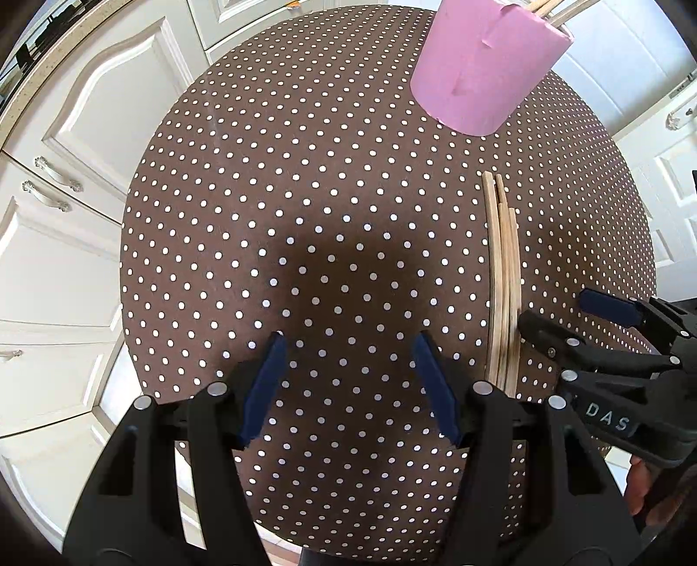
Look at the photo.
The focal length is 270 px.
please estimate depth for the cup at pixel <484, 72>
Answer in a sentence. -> It's roughly 102 mm from the lens.
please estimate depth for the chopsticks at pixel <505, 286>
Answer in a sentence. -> It's roughly 150 mm from the lens.
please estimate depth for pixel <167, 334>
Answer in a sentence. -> It's roughly 130 mm from the lens.
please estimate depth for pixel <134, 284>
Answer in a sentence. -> It's roughly 131 mm from the lens.
